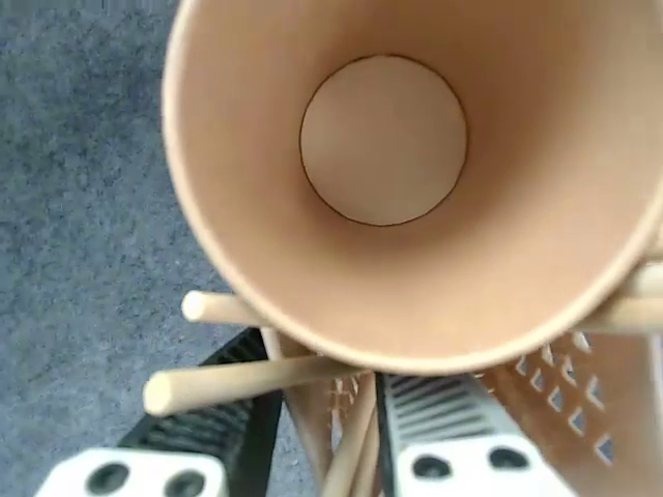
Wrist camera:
Checking: how far is the spot at pixel x=170, y=237 from the spot at pixel x=49, y=289? Measure in meters. Answer in a sentence.
Answer: That's roughly 0.066 m.
0.4 m — is the spot at pixel x=170, y=237 closer than that to the camera?
Answer: Yep
Give me the range from the camera to the spot at pixel x=173, y=313. Measure in meters. Answer in a sentence.
Answer: It's about 0.219 m away.
distance the spot at pixel x=173, y=313 and the spot at pixel x=74, y=302
Measure in meters. Tell me briefly.
Answer: About 0.048 m apart.
For the log: distance between the spot at pixel x=173, y=244 and the spot at pixel x=146, y=355? Measure in meters. Tell me briefly.
Answer: Around 0.059 m, point to point.
